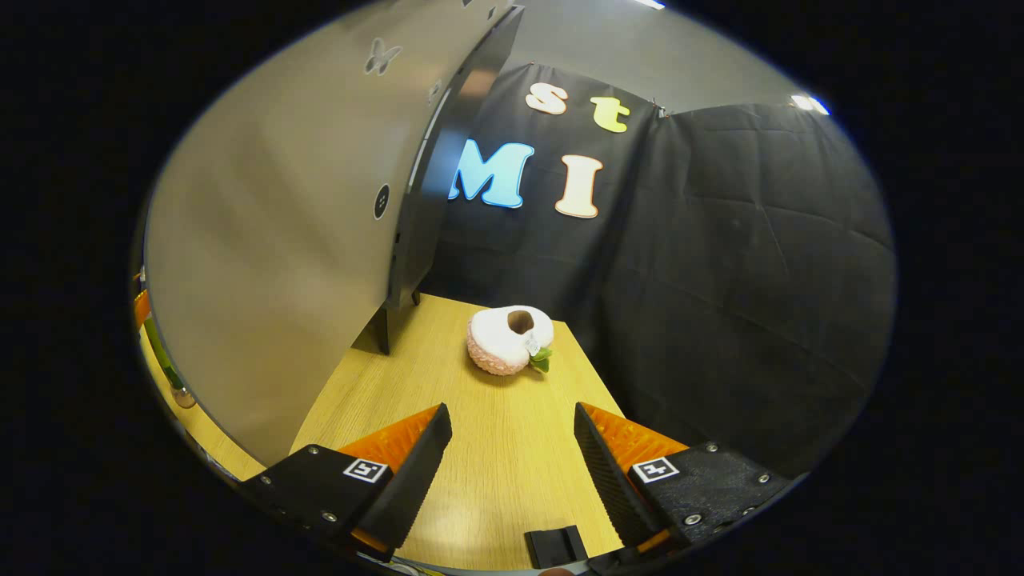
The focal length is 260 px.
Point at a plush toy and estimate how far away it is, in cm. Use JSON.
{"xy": [509, 340], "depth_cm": 43.9}
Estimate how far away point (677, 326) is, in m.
0.67
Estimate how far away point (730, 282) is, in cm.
53.5
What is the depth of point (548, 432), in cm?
34.5
